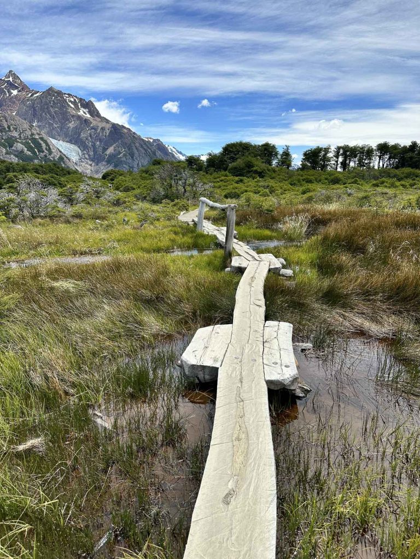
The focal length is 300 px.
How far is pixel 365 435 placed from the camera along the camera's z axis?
2.25 metres

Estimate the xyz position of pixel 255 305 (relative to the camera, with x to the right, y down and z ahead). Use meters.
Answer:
(0.61, 0.35, 4.05)

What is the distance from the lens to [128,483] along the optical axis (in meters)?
1.86

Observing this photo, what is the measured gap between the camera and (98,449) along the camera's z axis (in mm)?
2082

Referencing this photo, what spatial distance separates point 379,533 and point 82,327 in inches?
133

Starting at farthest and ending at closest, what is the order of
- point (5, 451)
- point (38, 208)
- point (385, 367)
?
point (38, 208) → point (385, 367) → point (5, 451)

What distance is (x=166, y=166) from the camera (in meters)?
32.1

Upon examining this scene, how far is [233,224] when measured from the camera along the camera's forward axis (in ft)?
22.6

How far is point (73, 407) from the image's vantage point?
2443mm

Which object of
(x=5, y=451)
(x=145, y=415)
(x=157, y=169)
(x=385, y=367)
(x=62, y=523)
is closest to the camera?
(x=62, y=523)

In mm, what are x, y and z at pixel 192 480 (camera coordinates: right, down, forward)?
(-112, 1309, 1938)

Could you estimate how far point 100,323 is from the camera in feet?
12.8

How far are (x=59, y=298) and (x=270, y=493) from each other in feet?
13.4

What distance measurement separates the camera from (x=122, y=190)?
106ft

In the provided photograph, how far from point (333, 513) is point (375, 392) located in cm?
151

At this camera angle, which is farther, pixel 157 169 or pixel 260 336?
pixel 157 169

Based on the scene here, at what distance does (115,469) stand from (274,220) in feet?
36.8

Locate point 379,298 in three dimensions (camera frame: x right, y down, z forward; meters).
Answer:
(2.61, 0.29, 4.60)

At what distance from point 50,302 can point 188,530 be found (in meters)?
3.70

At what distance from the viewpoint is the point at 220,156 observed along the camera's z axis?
5166cm

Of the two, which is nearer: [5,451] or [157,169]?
[5,451]

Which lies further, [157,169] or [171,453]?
[157,169]

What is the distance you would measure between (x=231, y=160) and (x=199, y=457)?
53.4 meters
